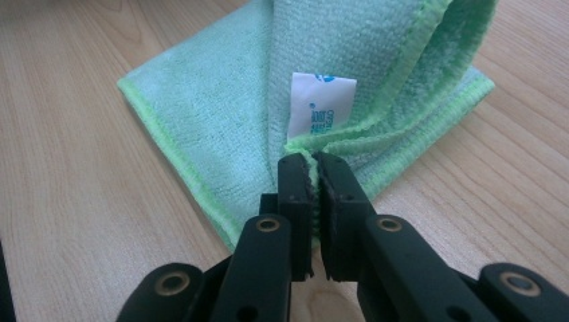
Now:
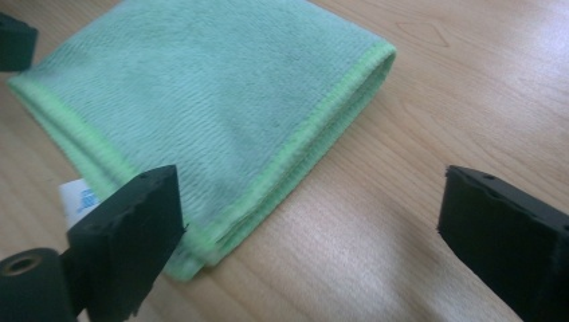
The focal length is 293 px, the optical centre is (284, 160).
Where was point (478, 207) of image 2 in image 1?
on the gripper
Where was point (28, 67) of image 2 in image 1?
moved
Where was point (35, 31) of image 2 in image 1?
moved
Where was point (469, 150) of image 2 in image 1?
out of view
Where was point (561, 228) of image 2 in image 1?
on the gripper
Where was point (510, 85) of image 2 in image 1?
out of view
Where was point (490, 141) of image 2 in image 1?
out of view
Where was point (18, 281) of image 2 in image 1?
on the gripper
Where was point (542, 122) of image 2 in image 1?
out of view
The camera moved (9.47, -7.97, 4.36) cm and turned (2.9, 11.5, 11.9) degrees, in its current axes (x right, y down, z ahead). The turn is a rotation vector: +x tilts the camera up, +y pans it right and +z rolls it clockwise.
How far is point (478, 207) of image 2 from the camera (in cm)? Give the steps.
Match in image 1: it moves with the camera, so can't triangulate
Depth by eye ≈ 7.2 cm
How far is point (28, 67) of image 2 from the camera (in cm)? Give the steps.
Match in image 1: it moved, so can't triangulate
Depth by eye ≈ 12.1 cm
